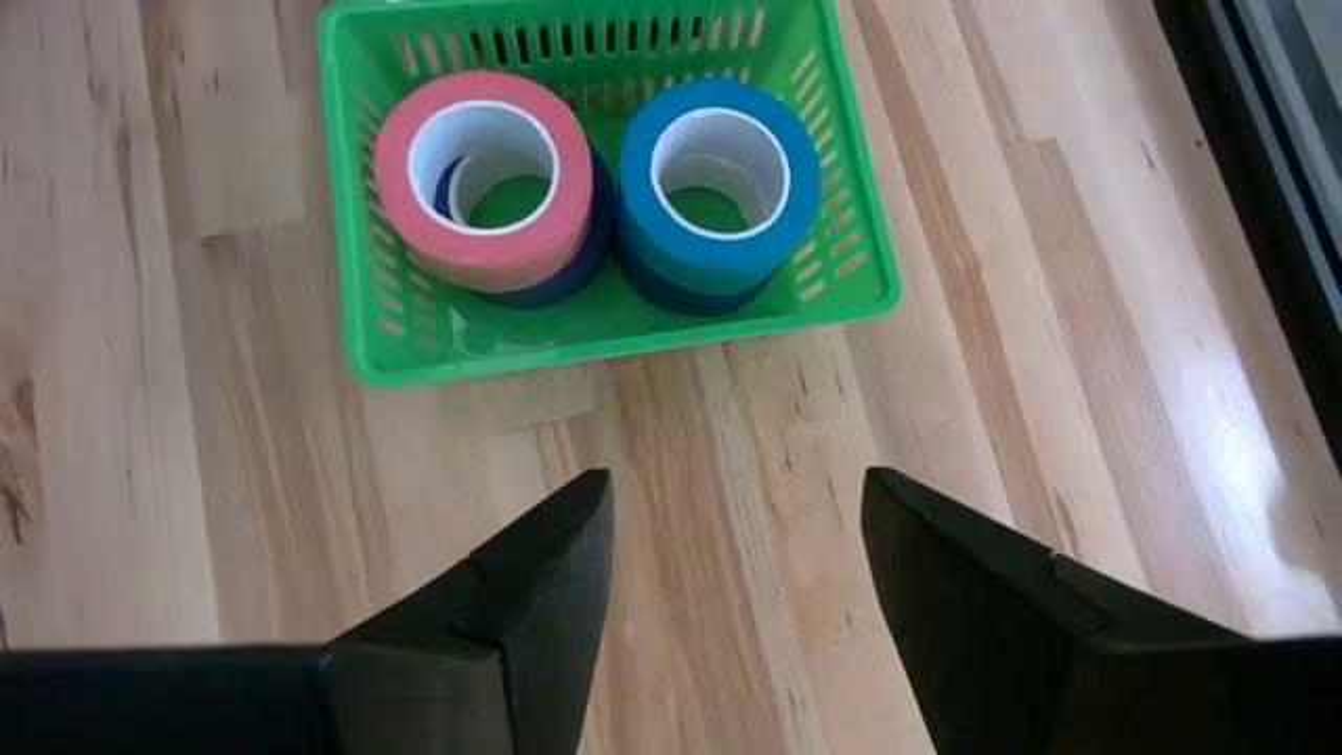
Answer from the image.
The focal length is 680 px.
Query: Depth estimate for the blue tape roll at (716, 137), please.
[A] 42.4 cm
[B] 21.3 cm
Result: B
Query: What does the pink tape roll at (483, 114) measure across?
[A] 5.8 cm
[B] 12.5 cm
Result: A
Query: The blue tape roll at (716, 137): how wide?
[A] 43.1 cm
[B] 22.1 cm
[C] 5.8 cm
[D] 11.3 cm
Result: C
